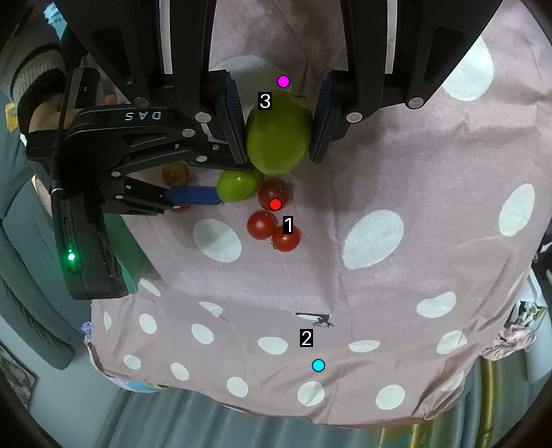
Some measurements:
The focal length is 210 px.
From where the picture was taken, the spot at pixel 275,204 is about 0.18 m away.
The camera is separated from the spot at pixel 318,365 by 0.39 m.
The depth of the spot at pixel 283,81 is 0.13 m.
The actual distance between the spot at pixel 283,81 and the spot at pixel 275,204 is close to 0.10 m.
